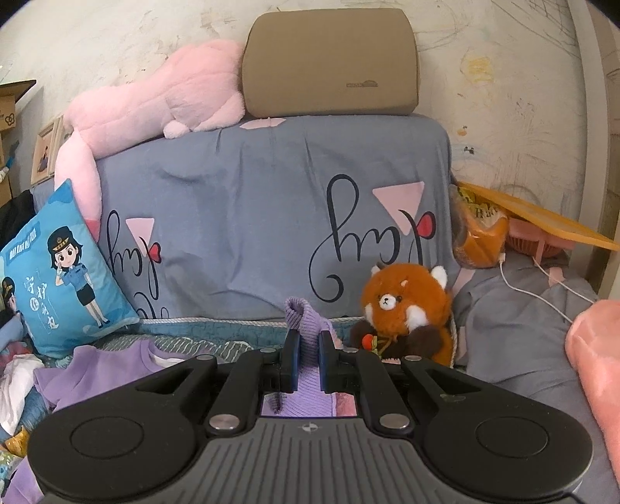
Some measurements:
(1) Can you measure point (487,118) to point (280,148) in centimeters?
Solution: 53.7
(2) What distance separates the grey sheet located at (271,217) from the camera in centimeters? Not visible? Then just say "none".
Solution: 55.8
